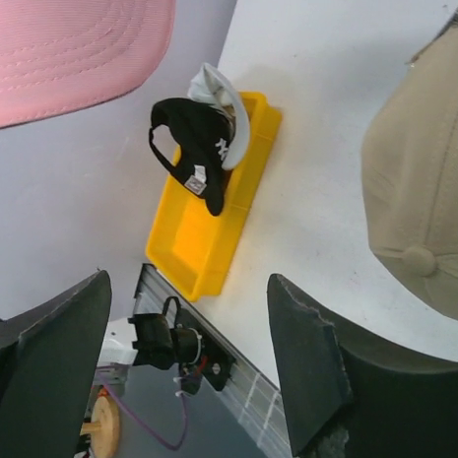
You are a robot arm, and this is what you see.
If the photo were flipped horizontally, which side would the tan hat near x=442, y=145 be on, right or left? -> left
Would nudging the camera rightward bring the tan hat closer to the middle of the view? -> yes
